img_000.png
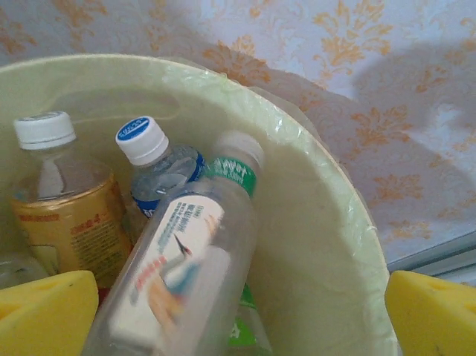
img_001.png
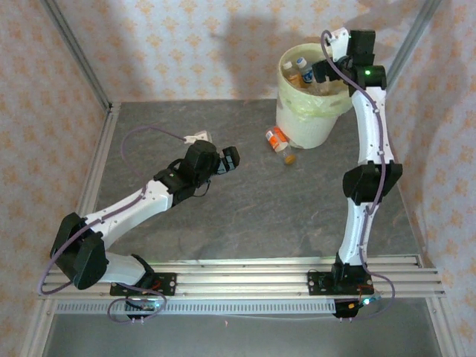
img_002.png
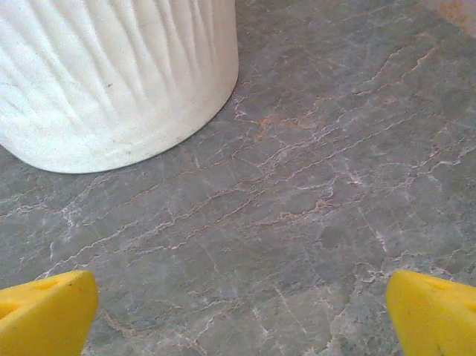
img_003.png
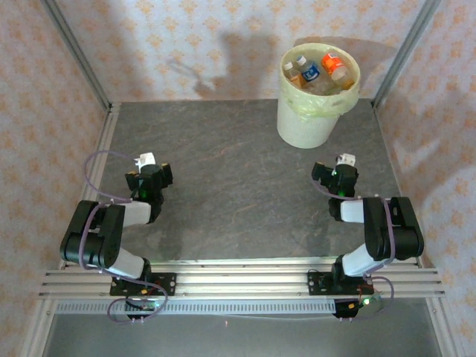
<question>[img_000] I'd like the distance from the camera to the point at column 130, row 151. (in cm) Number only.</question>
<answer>18.3</answer>
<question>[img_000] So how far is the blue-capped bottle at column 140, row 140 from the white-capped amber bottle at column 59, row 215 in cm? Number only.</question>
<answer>6.9</answer>
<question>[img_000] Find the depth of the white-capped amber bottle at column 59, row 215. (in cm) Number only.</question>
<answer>17.9</answer>
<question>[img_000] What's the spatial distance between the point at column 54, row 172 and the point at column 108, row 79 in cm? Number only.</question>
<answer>7.0</answer>
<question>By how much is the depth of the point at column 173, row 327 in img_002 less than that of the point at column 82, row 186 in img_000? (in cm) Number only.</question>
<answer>4.4</answer>
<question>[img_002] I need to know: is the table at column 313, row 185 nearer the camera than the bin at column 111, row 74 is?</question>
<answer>No.</answer>
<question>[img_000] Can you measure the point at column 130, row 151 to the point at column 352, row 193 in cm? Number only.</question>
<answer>14.4</answer>
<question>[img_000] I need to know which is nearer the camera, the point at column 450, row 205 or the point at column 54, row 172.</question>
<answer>point at column 54, row 172</answer>
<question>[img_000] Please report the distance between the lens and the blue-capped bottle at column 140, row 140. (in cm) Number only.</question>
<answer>18.1</answer>
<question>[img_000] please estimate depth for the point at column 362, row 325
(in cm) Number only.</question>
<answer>15.9</answer>
